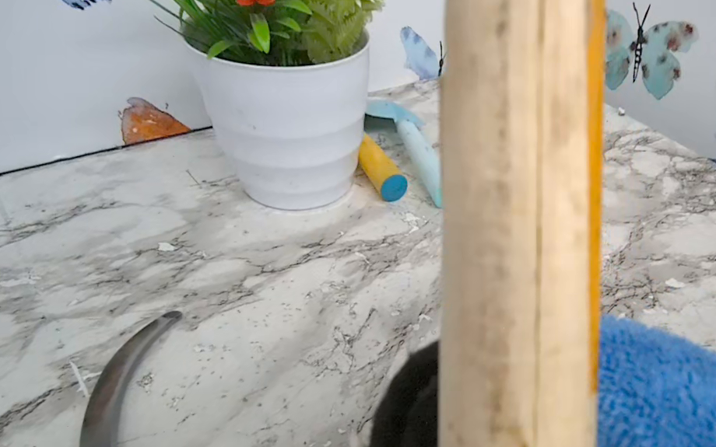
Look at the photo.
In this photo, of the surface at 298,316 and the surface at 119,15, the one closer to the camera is the surface at 298,316.
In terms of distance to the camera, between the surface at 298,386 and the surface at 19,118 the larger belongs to the surface at 19,118.
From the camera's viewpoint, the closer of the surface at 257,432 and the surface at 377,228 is the surface at 257,432.
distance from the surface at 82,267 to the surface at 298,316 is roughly 15.1cm
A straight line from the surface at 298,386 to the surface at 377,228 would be 15.2cm long.
